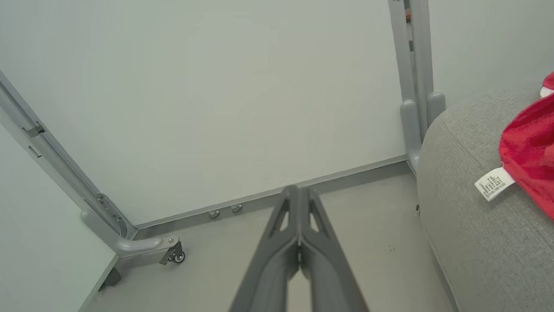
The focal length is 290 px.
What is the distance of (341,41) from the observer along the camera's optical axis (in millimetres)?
624

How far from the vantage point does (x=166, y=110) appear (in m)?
0.731

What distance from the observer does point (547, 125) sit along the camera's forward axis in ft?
0.802

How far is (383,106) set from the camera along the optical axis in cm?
68.8

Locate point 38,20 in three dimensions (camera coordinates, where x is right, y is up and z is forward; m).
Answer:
(-0.527, 0.300, 0.636)

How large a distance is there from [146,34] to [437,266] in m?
0.783

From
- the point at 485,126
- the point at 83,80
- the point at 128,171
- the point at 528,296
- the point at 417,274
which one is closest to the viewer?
the point at 528,296

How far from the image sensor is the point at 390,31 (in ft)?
1.990

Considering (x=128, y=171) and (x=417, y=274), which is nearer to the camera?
(x=417, y=274)

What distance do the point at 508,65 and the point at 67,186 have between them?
1118mm

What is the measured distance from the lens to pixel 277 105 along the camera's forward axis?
70.6 cm

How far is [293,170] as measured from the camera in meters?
0.799

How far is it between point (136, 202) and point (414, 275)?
2.626ft

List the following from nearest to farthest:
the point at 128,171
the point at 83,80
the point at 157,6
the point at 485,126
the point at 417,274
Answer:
the point at 485,126 → the point at 417,274 → the point at 157,6 → the point at 83,80 → the point at 128,171

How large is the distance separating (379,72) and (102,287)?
99.4 centimetres

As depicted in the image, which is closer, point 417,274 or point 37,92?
point 417,274

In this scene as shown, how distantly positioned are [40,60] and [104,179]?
344 mm

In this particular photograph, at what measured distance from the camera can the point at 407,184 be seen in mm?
741

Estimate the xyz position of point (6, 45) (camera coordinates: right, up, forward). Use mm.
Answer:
(-631, 258, 666)

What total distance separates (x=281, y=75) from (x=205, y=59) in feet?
0.579

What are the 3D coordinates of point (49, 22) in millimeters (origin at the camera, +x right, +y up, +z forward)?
(-502, 294, 637)

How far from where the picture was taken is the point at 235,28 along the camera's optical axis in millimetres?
625

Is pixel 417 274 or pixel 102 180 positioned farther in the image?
pixel 102 180
